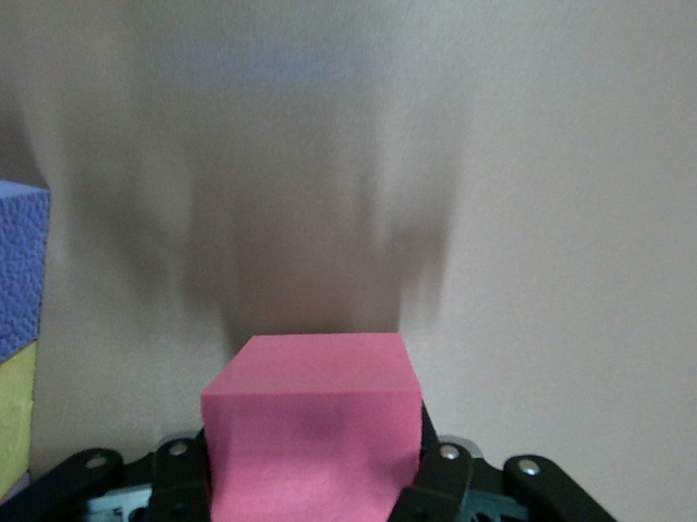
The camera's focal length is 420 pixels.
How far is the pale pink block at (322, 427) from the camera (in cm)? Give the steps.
Actual span ~ 5.8 cm
Opposite edges: (205, 427), (420, 427)
Span in the image = 420 - 205 = 215 px
Depth = focal length * actual span / span in the image = 420 * 5.8 / 215 = 11.3 cm
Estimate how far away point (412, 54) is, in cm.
14.8
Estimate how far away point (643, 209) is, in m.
0.17
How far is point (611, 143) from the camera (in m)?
0.16
